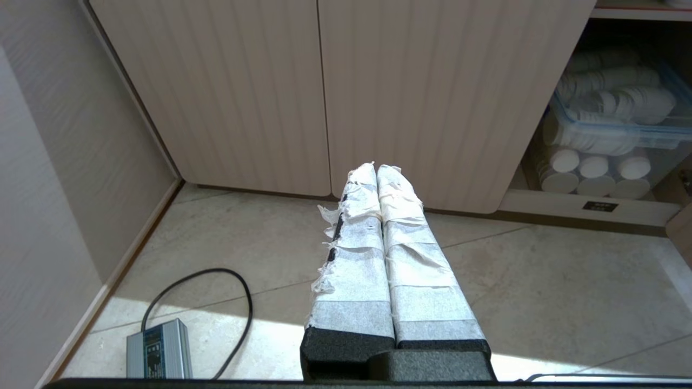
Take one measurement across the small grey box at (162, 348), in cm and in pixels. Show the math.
Real size ≈ 12.2 cm
Endpoints: (126, 348), (188, 348)
Apparent size = 188 − 126 = 62 px
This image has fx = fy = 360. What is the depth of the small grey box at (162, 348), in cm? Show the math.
Distance from the camera = focal length × real size / apparent size = 360 × 12.2 / 62 = 70.8 cm
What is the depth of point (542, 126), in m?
0.87
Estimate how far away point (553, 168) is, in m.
0.84
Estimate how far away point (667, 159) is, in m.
0.77
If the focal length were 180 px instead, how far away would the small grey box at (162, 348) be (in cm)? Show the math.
Distance from the camera = focal length × real size / apparent size = 180 × 12.2 / 62 = 35.4 cm
